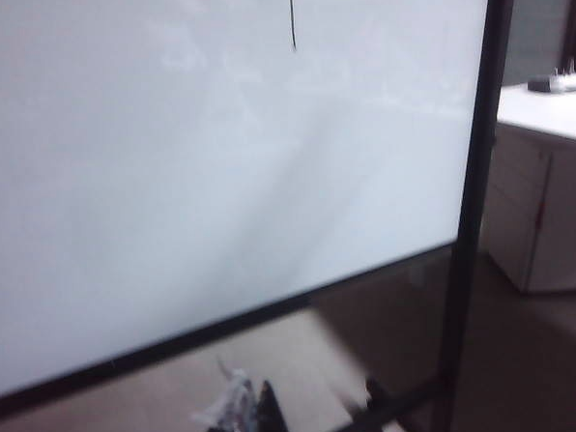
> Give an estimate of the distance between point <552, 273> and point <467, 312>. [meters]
About 1.006m, straight-line.
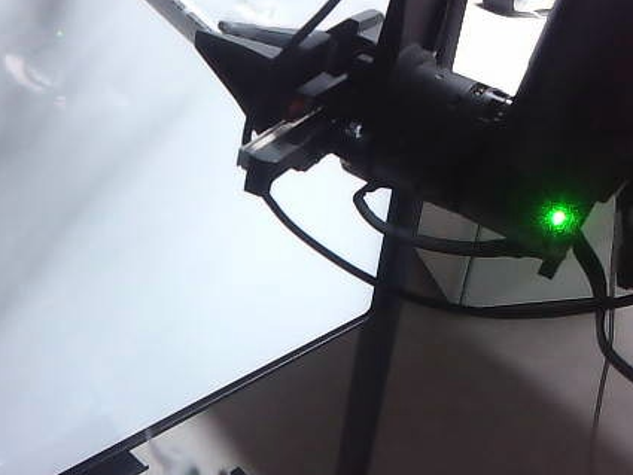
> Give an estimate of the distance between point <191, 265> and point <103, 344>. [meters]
About 0.091m, straight-line.
